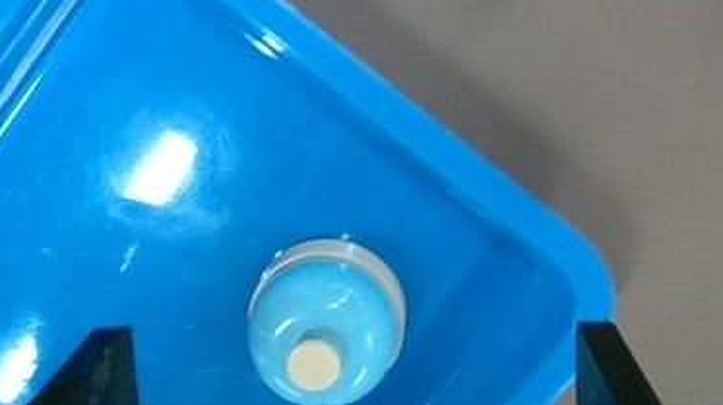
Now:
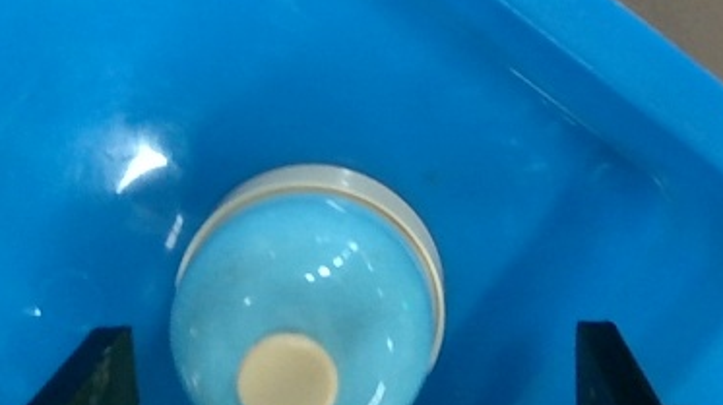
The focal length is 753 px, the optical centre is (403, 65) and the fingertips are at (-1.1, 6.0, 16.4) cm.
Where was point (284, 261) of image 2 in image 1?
[313, 298]
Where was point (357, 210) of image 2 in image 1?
[355, 270]
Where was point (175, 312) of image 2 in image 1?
[252, 322]
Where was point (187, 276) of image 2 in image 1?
[258, 302]
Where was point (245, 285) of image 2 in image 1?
[291, 311]
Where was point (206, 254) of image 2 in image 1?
[270, 291]
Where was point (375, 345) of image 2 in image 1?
[361, 347]
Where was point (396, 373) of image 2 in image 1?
[373, 362]
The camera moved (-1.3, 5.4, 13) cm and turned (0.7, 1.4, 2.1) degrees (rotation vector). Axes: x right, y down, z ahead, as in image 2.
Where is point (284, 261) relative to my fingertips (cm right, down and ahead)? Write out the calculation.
Match in image 1: (313, 298)
Lens distortion: small
Corrected for the turn = (313, 298) rotated by (-0.7, -1.4, -2.1) degrees = (303, 312)
Disparity in y = 312 - 261 = 51 px
Pixels from centre = 312 - 65 = 247 px
Depth = (focal length * move down - pixels from centre * move ahead) / disparity = (753 * 5.4 - 247 * 13) / 51 = (4066.2 - 3211) / 51 = 855.2 / 51 = 16.8 cm
Right of the camera = (x - centre x) * depth / focal length = (284 - 403) * 16.8 / 753 = -2.7 cm
Down from the camera = (y - centre y) * depth / focal length = (261 - 65) * 16.8 / 753 = 4.4 cm
Offset = (right, down, depth) - fingertips = (-2.7, 4.4, 16.8) - (-1.1, 6.0, 16.4) = (-1.6, -1.6, 0.4) cm
Between the fingers? maybe
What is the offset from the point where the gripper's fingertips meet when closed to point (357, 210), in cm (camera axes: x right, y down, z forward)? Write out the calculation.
Match in image 1: (355, 270)
Lens distortion: small
Corrected for the turn = (355, 270) rotated by (-0.7, -1.4, -2.1) degrees = (344, 282)
Disparity in y = 282 - 210 = 72 px
Pixels from centre = 282 - 65 = 217 px
Depth = (focal length * move down - pixels from centre * move ahead) / disparity = (753 * 5.4 - 217 * 13) / 72 = (4066.2 - 2821) / 72 = 1245.2 / 72 = 17.3 cm
Right of the camera = (x - centre x) * depth / focal length = (357 - 403) * 17.3 / 753 = -1.1 cm
Down from the camera = (y - centre y) * depth / focal length = (210 - 65) * 17.3 / 753 = 3.3 cm
Offset = (right, down, depth) - fingertips = (-1.1, 3.3, 17.3) - (-1.1, 6.0, 16.4) = (0.0, -2.7, 0.9) cm
Between the fingers? no
